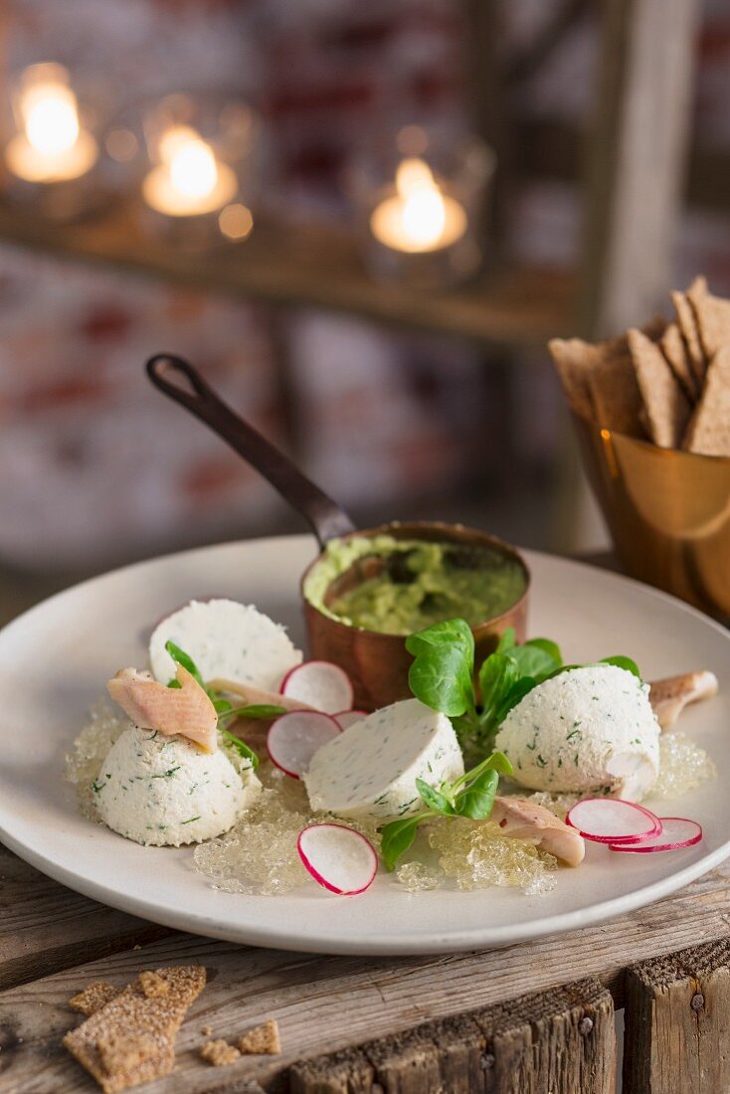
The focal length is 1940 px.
how big is the radish slice at (613,820) lengthwise
Use a full sentence.
In the real world, the longest dimension of the radish slice at (613,820) is about 3.0 cm.

The length of the green leaf garnish at (493,678) is what? Use a full sentence.
Judging from the image, the green leaf garnish at (493,678) is about 7.7 cm long.

Is the breadth of the glass candle holder at (422,207) smaller than 15 cm? Yes or no?
yes

